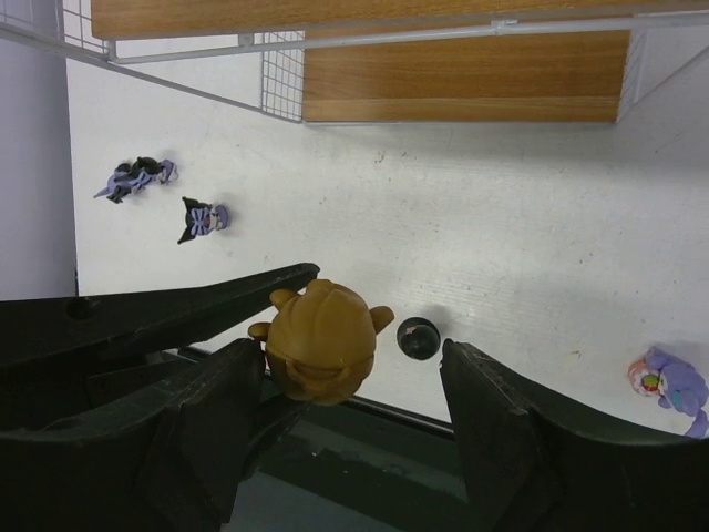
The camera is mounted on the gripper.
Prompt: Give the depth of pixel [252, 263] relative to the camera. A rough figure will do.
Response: 530mm

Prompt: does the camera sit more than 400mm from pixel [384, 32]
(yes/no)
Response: no

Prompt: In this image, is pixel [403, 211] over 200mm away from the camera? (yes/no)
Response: yes

